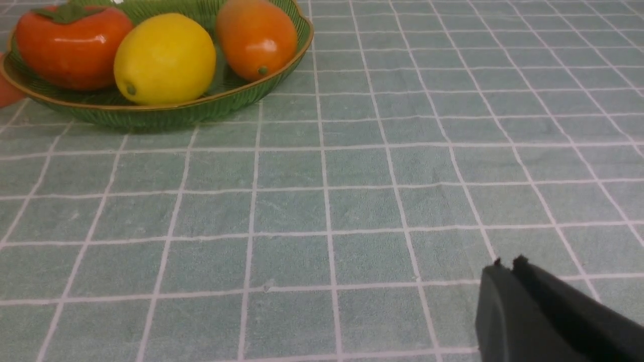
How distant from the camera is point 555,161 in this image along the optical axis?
339 mm

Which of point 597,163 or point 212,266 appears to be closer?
point 212,266

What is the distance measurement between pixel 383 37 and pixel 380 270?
305 millimetres

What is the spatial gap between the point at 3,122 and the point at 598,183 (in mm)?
450

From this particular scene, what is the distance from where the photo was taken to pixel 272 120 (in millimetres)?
370

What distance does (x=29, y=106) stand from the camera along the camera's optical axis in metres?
0.377

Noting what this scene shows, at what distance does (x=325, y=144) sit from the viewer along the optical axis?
34.8cm

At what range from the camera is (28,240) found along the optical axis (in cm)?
27.4

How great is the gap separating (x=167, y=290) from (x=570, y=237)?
9.52 inches

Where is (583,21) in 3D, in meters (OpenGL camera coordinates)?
(0.286, 0.192, -0.522)

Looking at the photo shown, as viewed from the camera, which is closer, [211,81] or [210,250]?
[210,250]

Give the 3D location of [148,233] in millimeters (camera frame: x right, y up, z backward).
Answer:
(-112, -27, -280)

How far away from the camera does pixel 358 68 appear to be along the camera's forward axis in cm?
43.7

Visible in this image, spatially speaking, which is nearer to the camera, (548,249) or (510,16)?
(548,249)

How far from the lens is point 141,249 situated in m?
0.271

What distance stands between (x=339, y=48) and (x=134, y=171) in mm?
245

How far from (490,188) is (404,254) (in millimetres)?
89

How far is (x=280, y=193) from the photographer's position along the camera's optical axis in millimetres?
307

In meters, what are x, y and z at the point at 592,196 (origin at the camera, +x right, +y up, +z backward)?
(0.177, -0.005, -0.312)

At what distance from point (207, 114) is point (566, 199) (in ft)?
0.860

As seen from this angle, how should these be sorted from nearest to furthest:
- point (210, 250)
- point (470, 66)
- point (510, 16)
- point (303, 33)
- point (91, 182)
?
point (210, 250)
point (91, 182)
point (303, 33)
point (470, 66)
point (510, 16)

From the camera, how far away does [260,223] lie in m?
0.287

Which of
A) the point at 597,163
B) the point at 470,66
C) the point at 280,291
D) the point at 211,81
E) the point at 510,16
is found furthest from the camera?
the point at 510,16
